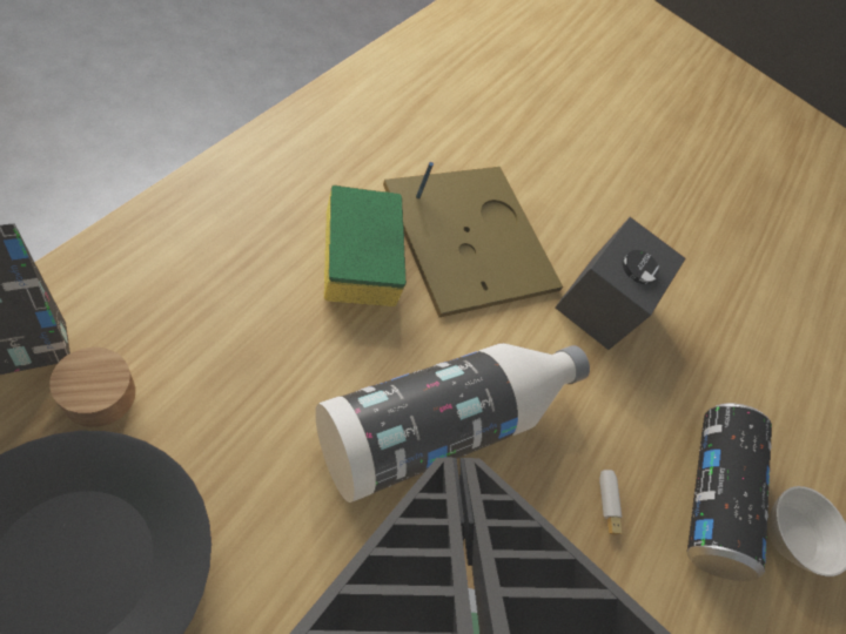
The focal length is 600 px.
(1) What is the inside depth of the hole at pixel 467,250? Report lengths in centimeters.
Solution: 0.3 centimeters
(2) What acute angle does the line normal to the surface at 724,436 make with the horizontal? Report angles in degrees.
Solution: 35°
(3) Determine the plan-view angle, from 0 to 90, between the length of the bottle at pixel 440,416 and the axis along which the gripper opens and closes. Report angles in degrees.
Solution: 26°
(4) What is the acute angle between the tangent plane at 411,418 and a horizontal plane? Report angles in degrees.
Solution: 7°
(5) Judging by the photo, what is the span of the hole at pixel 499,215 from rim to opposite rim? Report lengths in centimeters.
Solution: 3.9 centimeters
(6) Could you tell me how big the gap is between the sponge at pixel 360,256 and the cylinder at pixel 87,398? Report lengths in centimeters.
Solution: 15.7 centimeters
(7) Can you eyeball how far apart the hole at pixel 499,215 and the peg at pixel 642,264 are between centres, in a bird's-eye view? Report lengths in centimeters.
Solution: 13.2 centimeters
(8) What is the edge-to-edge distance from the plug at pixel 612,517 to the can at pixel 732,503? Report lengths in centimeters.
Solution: 5.2 centimeters
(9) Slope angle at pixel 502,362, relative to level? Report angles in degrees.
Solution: 22°
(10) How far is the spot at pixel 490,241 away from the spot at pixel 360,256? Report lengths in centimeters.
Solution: 14.6 centimeters
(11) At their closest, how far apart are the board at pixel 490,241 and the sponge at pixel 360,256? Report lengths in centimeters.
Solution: 0.5 centimeters
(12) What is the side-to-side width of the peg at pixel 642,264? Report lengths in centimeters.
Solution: 3.2 centimeters
